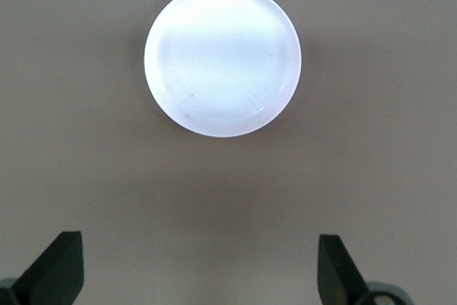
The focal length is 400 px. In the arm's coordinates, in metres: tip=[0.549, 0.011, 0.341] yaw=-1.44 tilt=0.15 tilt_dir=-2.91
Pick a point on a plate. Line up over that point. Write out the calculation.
Plate: pixel (222, 48)
Where the gripper would land: (214, 74)
Gap right in the picture ~ 0.010 m
Gap up in the picture ~ 0.032 m
Picture right, in the arm's axes = (cos(yaw), sin(yaw)) = (cos(-1.44), sin(-1.44)) = (0.130, -0.991)
Picture up, in the arm's axes = (-sin(yaw), cos(yaw)) = (0.991, 0.130)
Move = gap right * picture right + gap up * picture up = 0.010 * (0.130, -0.991) + 0.032 * (0.991, 0.130) = (0.033, -0.006) m
Target = tip + move = (0.549, 0.011) + (0.033, -0.006) = (0.582, 0.005) m
Distance to move = sqrt(0.033**2 + (-0.006)**2) = 0.034 m
Already lined up (within 0.02 m)? 0.034 >= 0.02, so no
